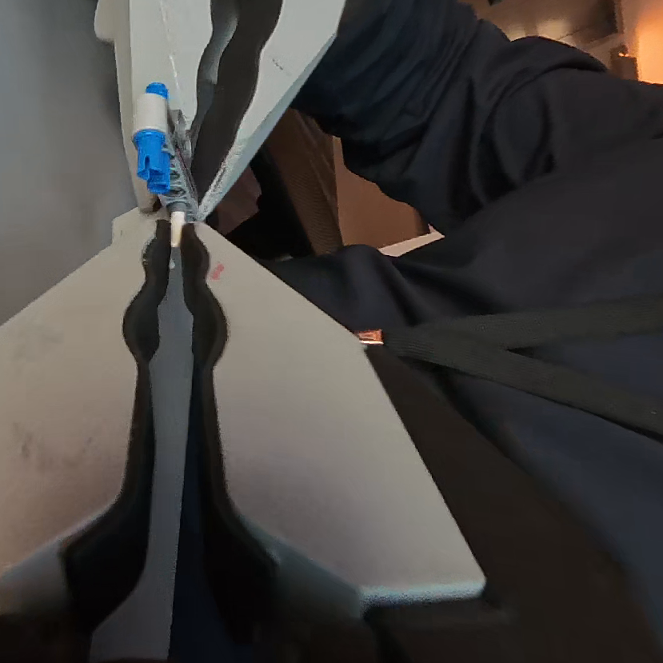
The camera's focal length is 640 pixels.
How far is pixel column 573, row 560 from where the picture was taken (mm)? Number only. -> 77
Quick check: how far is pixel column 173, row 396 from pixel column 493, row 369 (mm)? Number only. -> 142
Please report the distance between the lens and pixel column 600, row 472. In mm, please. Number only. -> 264
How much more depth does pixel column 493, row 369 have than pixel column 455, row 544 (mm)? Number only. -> 215
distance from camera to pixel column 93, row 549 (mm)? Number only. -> 66
